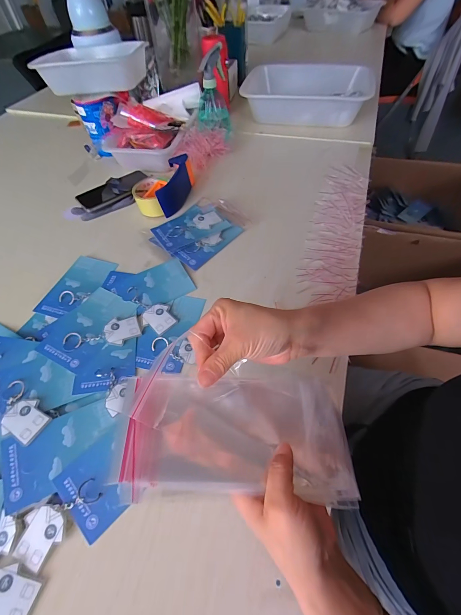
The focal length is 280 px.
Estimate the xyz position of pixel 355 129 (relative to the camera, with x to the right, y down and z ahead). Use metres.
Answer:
(0.343, -0.491, 0.775)

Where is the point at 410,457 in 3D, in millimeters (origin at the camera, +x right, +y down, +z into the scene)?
(252, 210, 394)

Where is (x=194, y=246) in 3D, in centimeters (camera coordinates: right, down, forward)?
(-6.5, -11.2, 51.8)

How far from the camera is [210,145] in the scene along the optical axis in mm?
673

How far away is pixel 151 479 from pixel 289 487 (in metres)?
0.107

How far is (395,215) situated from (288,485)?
1424 millimetres

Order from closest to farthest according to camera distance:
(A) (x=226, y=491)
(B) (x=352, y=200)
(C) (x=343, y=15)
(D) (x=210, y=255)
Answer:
(A) (x=226, y=491) → (D) (x=210, y=255) → (B) (x=352, y=200) → (C) (x=343, y=15)

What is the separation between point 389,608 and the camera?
399 mm

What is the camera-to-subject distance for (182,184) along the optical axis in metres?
0.601

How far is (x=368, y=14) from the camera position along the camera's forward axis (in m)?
1.365

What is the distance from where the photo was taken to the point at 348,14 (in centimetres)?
129.4

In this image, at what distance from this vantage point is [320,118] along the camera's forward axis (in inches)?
29.19

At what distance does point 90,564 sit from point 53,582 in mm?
36

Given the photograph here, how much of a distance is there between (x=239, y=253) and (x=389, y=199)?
1.228 meters

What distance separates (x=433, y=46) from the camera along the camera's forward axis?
4.945ft

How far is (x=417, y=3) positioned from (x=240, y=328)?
2.130 metres

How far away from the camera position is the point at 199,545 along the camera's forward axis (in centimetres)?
28.6

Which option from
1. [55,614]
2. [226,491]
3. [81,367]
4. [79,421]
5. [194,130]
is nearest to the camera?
[226,491]

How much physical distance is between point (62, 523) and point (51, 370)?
18.1cm

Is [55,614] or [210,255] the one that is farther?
[210,255]

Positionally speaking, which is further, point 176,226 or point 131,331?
point 176,226

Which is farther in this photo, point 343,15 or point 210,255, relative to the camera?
point 343,15

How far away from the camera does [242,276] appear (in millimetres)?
486
